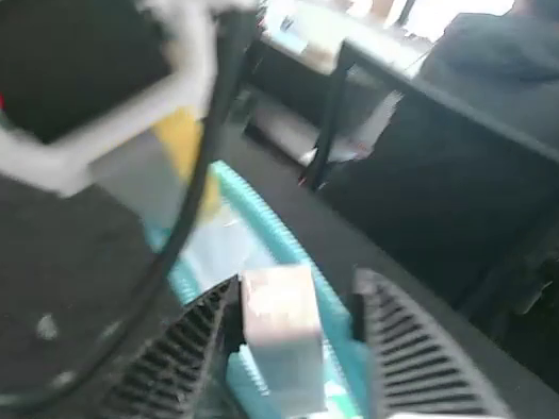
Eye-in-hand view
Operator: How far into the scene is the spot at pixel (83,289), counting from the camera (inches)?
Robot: 11.9 in
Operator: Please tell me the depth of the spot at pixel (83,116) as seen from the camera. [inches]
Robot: 3.3 in
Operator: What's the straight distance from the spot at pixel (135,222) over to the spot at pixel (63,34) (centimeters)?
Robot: 31.5 cm
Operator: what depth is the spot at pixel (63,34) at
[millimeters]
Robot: 74 mm
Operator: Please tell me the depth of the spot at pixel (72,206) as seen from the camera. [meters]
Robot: 0.369 m
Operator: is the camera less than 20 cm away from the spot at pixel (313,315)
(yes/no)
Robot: yes
